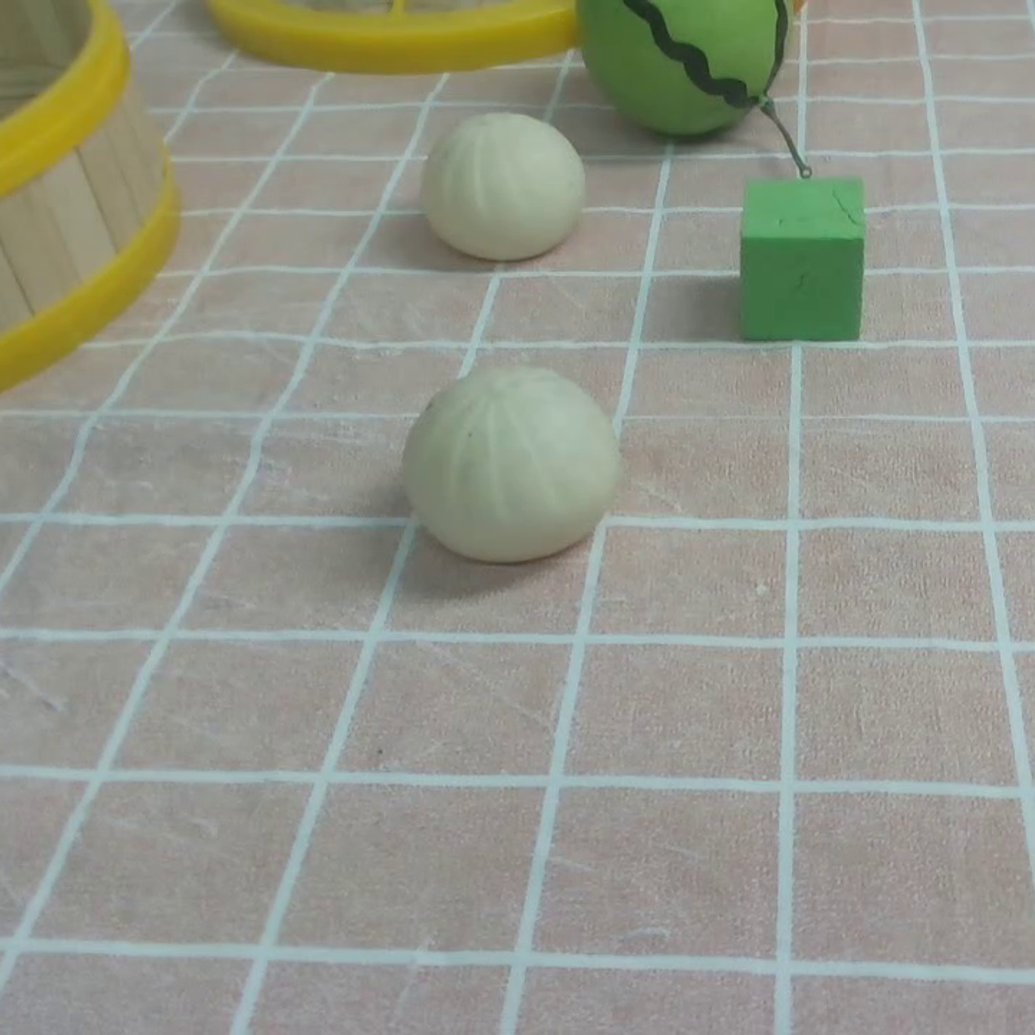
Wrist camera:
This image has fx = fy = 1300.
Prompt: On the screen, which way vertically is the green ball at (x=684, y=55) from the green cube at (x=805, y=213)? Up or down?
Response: up

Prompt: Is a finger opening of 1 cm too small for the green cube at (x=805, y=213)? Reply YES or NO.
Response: YES

